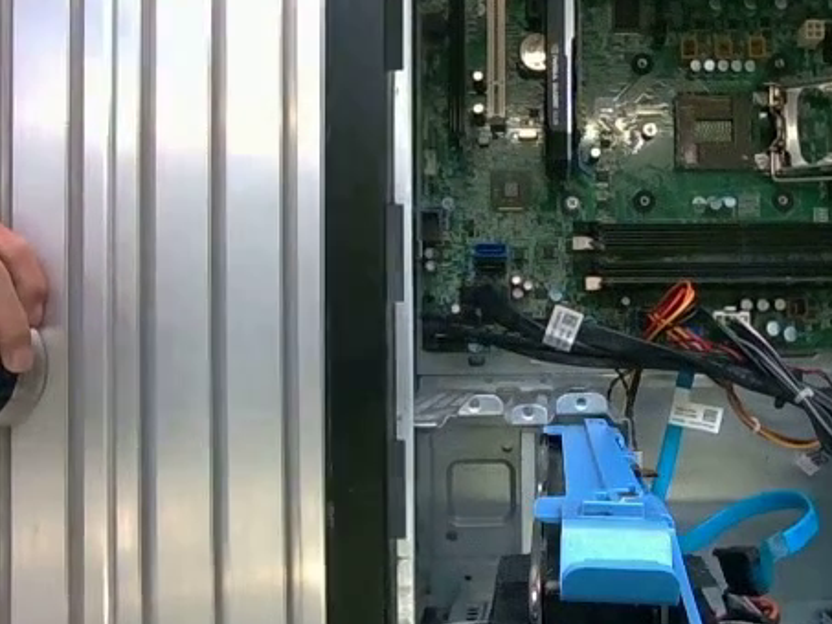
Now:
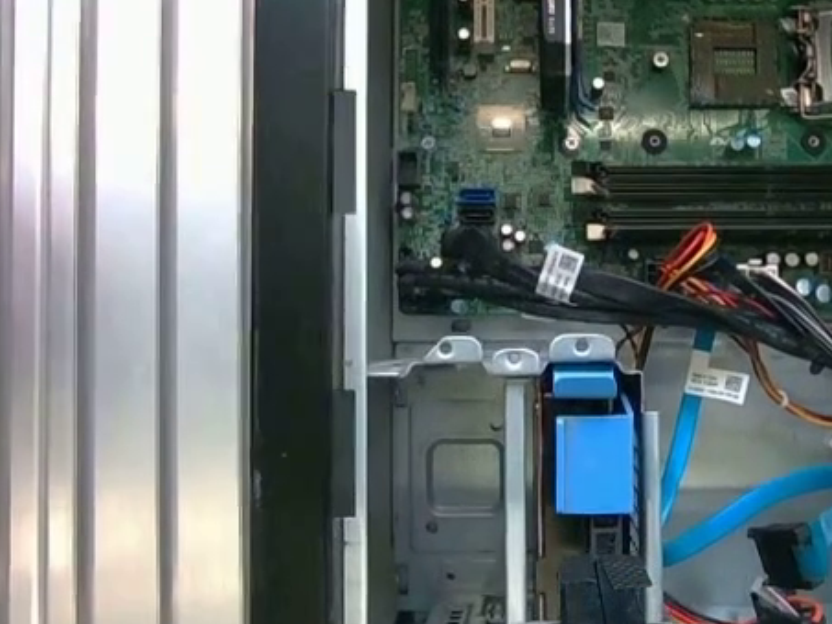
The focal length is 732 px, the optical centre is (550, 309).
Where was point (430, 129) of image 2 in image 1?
[449, 191]
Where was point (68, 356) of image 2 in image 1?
[133, 388]
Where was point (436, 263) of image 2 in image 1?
[455, 309]
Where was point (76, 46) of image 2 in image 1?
[137, 115]
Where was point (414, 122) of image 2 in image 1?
[434, 184]
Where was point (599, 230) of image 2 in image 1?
[596, 282]
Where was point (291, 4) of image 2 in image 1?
[353, 138]
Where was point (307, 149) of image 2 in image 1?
[367, 253]
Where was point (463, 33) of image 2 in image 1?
[478, 108]
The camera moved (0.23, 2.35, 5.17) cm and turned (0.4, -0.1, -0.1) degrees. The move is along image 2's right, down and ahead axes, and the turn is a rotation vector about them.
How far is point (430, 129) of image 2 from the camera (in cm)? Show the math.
Match in image 1: (449, 191)
Lens distortion: small
With the camera's turn undone = (449, 191) rotated by (-0.4, 0.1, 0.1) degrees = (451, 196)
Parallax in y = 196 - 129 = 67 px
Pixels from centre = 196 - 309 = -113 px
Depth = (focal length * move down - pixels from centre * move ahead) / parallax = (732 * 2.35 - (-113) * 5.17) / 67 = (1720.2 - (-584.21)) / 67 = 2304.41 / 67 = 34.4 cm
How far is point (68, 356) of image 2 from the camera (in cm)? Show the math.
Match in image 1: (133, 388)
Lens distortion: small
With the camera's turn undone = (133, 388) rotated by (-0.4, 0.1, 0.1) degrees = (134, 392)
Parallax in x = 134 - 68 = 66 px
Pixels from centre = 134 - 550 = -416 px
Depth = (focal length * move right - pixels from centre * move ahead) / parallax = (732 * 0.23 - (-416) * 5.17) / 66 = (168.36 - (-2150.72)) / 66 = 2319.08 / 66 = 35.1 cm
